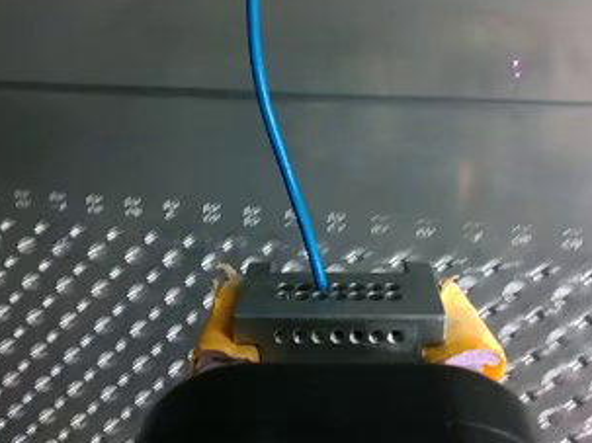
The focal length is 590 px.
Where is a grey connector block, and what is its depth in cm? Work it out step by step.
Pixel: (338, 301)
Edges: (233, 312), (442, 312)
Size in the image = 442 - 233 = 209 px
Real size ≈ 4.2 cm
Distance from the camera = focal length × real size / size in the image = 590 × 4.2 / 209 = 11.9 cm
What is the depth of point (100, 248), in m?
0.29
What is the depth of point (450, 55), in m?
0.24
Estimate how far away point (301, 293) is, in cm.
12.3
